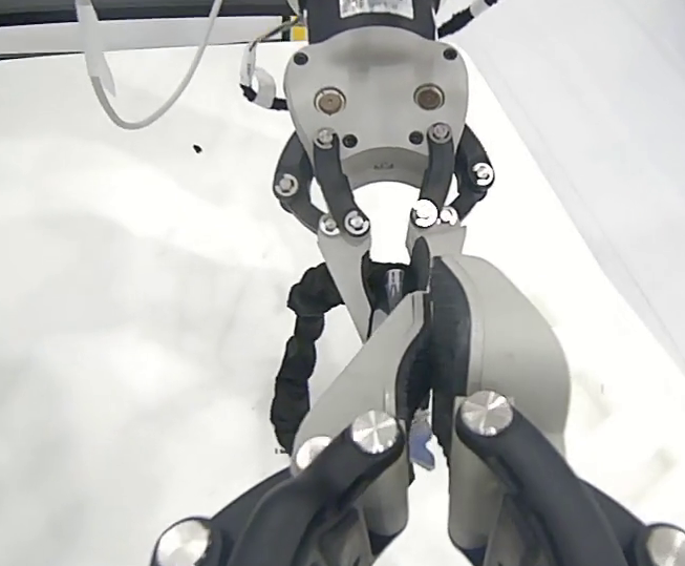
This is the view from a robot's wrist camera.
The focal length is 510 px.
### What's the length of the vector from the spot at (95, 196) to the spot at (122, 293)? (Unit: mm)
107mm

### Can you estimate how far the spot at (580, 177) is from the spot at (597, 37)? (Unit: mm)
892mm

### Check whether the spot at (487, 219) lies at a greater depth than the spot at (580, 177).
no

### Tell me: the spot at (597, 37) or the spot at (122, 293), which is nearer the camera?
the spot at (122, 293)

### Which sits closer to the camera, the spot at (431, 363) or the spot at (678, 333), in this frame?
the spot at (431, 363)

